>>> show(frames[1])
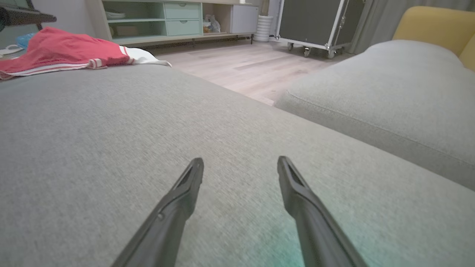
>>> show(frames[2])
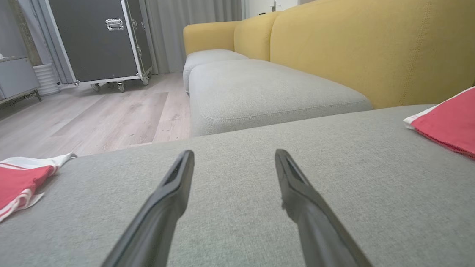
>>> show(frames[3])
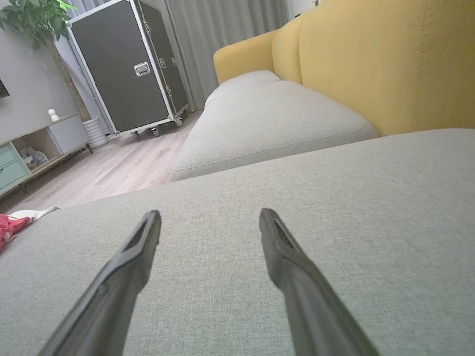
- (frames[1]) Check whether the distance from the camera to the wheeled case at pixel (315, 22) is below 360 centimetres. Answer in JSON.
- {"estimate": true}
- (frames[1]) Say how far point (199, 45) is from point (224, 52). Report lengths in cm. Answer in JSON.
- {"estimate_cm": 48.4}
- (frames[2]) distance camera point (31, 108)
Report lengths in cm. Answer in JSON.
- {"estimate_cm": 202.1}
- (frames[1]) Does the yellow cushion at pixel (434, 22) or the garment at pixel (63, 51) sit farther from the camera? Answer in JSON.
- {"estimate": "yellow cushion"}
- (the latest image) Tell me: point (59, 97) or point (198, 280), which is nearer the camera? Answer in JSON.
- {"estimate": "point (198, 280)"}
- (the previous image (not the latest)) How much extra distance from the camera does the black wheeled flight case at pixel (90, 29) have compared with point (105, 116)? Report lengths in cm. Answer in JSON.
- {"estimate_cm": 41.1}
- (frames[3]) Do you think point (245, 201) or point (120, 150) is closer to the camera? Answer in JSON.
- {"estimate": "point (245, 201)"}
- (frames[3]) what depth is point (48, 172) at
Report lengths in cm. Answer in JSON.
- {"estimate_cm": 264.6}
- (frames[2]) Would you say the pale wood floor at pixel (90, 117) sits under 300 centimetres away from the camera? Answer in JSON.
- {"estimate": true}
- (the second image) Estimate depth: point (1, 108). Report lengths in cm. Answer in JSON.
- {"estimate_cm": 208.3}
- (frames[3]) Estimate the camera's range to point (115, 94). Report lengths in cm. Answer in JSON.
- {"estimate_cm": 254.8}
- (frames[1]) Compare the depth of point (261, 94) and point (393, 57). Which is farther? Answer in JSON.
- {"estimate": "point (261, 94)"}
